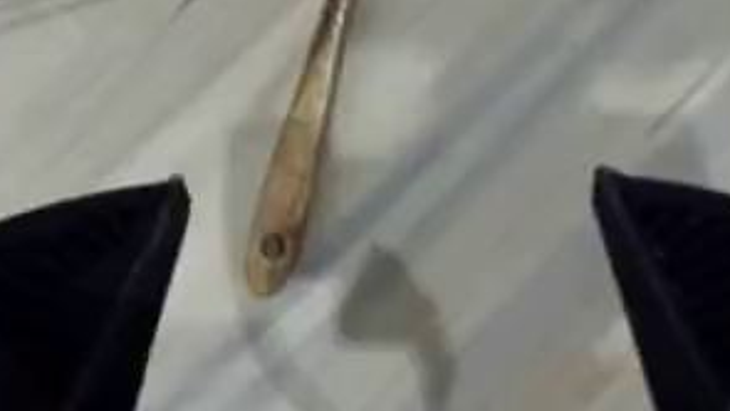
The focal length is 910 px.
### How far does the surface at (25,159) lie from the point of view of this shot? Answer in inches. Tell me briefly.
Around 14.5 in.

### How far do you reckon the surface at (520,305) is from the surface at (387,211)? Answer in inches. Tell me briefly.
Approximately 2.6 in.

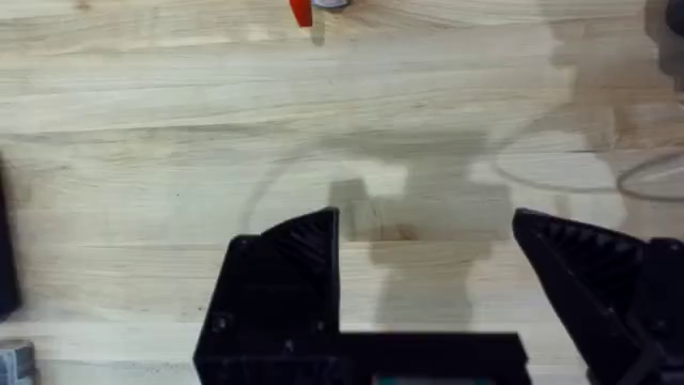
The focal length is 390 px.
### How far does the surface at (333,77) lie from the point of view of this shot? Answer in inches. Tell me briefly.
Around 17.2 in.

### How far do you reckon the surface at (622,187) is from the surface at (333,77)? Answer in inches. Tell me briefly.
Approximately 13.0 in.

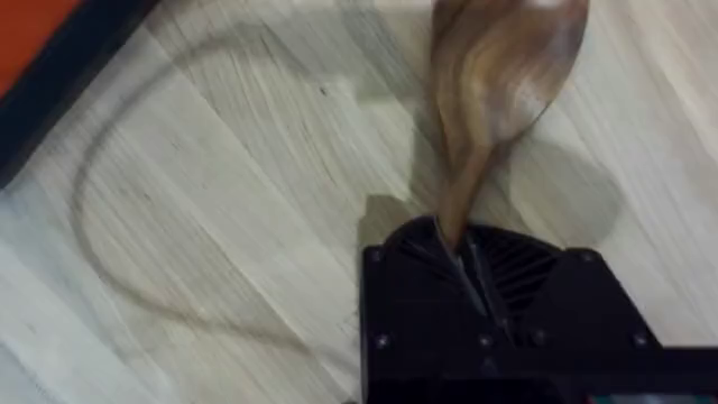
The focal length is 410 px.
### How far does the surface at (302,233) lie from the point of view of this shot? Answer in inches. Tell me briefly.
Around 8.6 in.

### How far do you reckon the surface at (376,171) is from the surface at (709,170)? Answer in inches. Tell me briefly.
Approximately 6.7 in.

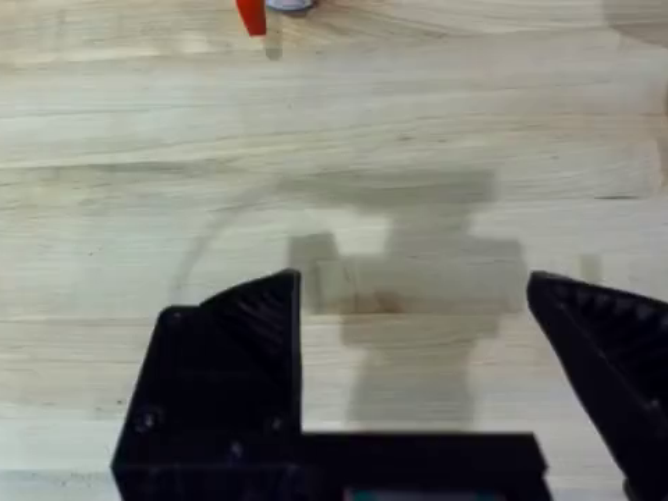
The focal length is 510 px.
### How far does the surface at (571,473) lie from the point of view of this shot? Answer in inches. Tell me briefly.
Around 16.9 in.

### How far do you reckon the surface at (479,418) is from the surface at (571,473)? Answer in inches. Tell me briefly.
Approximately 3.4 in.

